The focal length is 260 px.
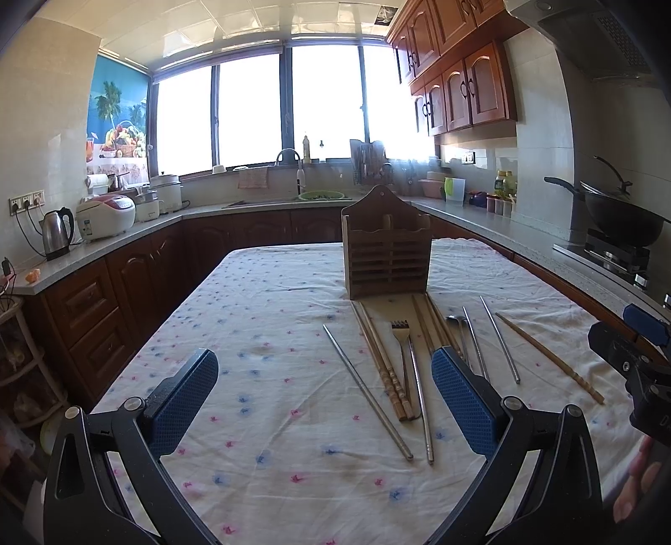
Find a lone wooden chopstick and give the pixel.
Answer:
(550, 356)

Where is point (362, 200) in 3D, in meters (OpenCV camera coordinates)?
(0.070, -0.131, 0.439)

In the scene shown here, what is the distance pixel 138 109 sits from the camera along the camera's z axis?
59.76 inches

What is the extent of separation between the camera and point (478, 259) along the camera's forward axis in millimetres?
591

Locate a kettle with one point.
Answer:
[57,233]

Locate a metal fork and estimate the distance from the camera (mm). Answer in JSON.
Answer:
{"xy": [400, 333], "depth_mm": 314}

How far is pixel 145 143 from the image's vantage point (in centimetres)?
176.1

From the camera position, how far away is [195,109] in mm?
1803

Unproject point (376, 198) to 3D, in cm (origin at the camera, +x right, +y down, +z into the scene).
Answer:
(9.6, -13.5, 43.8)

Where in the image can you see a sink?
[294,197]

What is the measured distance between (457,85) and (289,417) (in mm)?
1665

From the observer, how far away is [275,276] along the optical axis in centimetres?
54.3

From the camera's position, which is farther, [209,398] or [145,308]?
[145,308]

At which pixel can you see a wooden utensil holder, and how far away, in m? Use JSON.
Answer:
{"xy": [386, 252], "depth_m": 0.408}

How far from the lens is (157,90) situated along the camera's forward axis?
1650mm

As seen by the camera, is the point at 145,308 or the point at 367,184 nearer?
the point at 145,308

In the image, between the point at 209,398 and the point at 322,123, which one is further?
the point at 322,123

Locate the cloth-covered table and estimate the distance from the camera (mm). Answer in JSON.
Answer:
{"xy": [269, 336], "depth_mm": 338}

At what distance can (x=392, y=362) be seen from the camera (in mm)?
277

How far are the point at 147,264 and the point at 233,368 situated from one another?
1154 millimetres

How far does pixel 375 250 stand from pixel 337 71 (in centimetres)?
219.0

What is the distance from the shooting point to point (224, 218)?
145.5 cm

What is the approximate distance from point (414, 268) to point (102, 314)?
3.654ft
